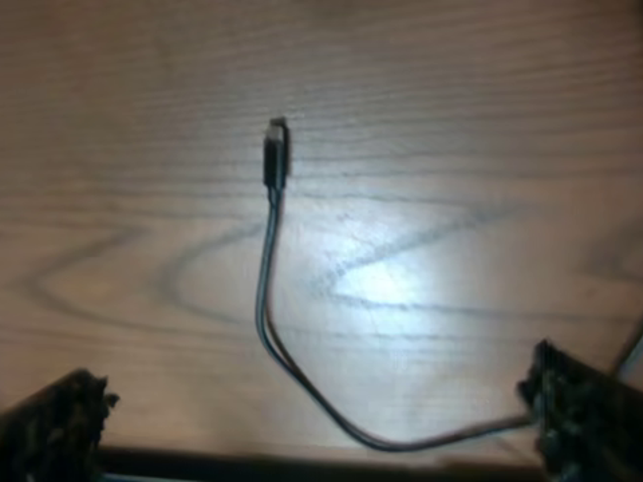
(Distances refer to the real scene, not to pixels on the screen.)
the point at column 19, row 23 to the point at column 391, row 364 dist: 26 centimetres
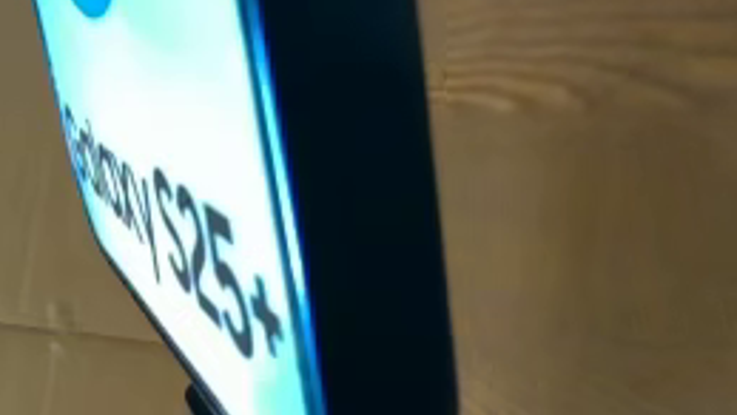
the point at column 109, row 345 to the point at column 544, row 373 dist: 56 centimetres
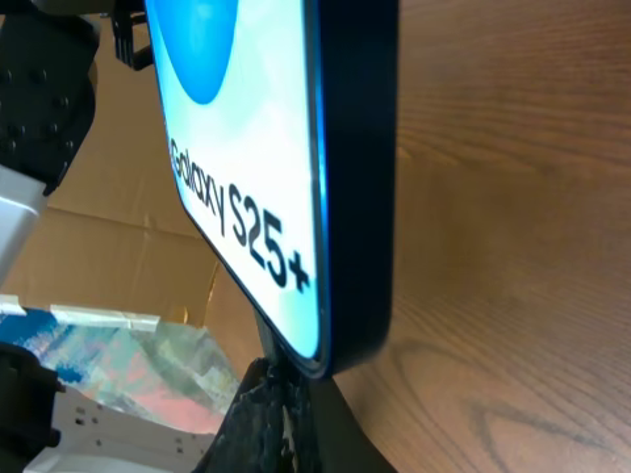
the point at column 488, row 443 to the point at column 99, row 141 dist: 80 centimetres
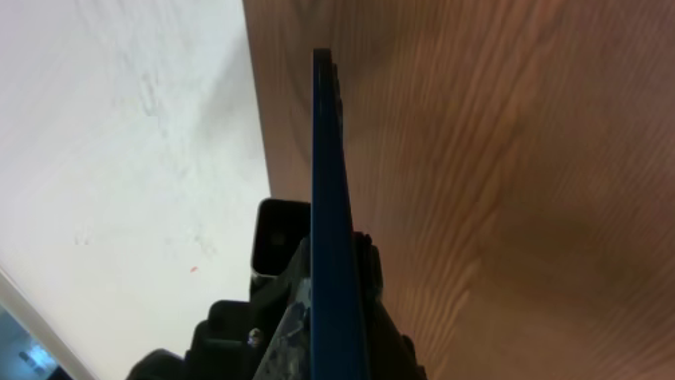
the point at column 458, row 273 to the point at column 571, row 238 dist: 15 centimetres
